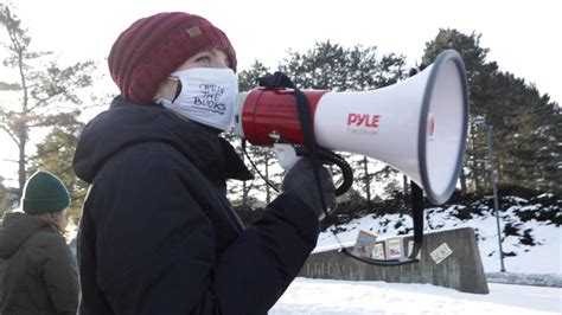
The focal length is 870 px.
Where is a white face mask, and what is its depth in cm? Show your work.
Location: (206, 96)
Edge pixels: (171, 75), (234, 103)
Apparent size = √((234 − 171)² + (103 − 75)²) = 69 px
Physical size ≈ 13.7 cm
Distance from the camera = focal length × physical size ÷ apparent size = 870 × 13.7 ÷ 69 = 172.7 cm
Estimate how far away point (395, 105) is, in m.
1.608
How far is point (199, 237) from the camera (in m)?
1.448
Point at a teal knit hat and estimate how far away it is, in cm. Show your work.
Location: (44, 194)
Edge pixels: (21, 198), (68, 192)
Apparent size = √((68 − 21)² + (198 − 192)²) = 47 px
Physical size ≈ 18.4 cm
Distance from the camera = focal length × physical size ÷ apparent size = 870 × 18.4 ÷ 47 = 340.6 cm
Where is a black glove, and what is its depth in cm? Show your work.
Location: (310, 186)
Edge pixels: (291, 168), (334, 209)
Apparent size = √((334 − 291)² + (209 − 168)²) = 59 px
Physical size ≈ 11.0 cm
Distance from the camera = focal length × physical size ÷ apparent size = 870 × 11.0 ÷ 59 = 162.2 cm
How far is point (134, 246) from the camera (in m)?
1.416
